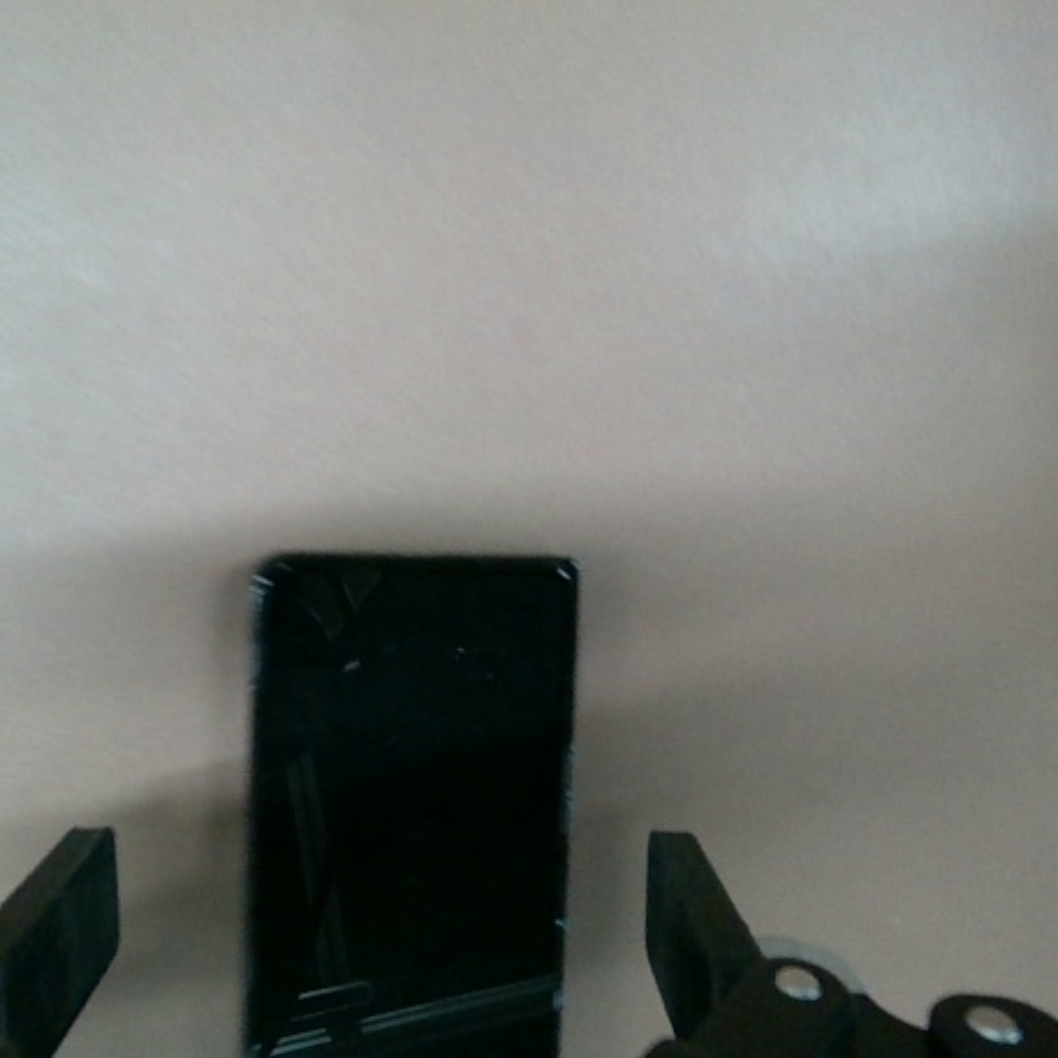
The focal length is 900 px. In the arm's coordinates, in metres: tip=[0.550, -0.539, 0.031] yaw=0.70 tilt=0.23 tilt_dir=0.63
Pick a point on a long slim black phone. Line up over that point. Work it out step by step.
Long slim black phone: pixel (413, 806)
Spot straight below the gripper: (374, 825)
Offset right in the picture ≈ 0.008 m
Offset up in the picture ≈ 0.004 m
Picture right, in the arm's axes = (cos(yaw), sin(yaw)) = (cos(0.70), sin(0.70)) = (0.765, 0.644)
Picture up, in the arm's axes = (-sin(yaw), cos(yaw)) = (-0.644, 0.765)
Move = offset right * picture right + offset up * picture up = 0.008 * (0.765, 0.644) + 0.004 * (-0.644, 0.765) = (0.004, 0.008) m
New position = tip + move = (0.550, -0.539) + (0.004, 0.008) = (0.554, -0.531) m
Length of the move = sqrt(0.004^2 + 0.008^2) = 0.009 m
Lined up already (within 0.02 m)? 0.009 < 0.02, so yes
